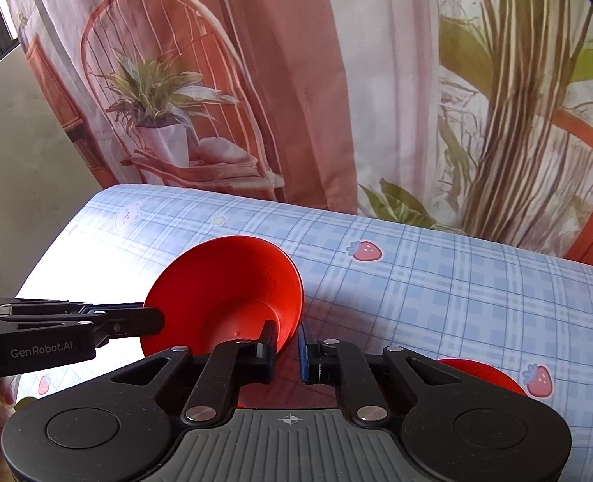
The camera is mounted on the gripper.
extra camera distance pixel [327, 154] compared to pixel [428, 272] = 0.131 metres
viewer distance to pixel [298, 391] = 0.182 metres
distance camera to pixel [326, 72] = 0.269 metres
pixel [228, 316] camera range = 0.206 metres
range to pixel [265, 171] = 0.435 metres
